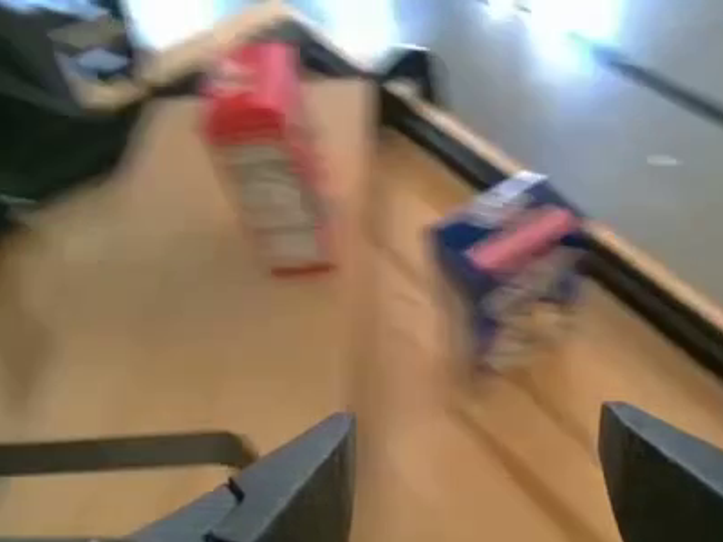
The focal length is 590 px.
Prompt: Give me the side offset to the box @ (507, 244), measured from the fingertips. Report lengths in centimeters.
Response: right: 2.8

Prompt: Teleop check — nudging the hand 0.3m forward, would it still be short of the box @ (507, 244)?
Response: no

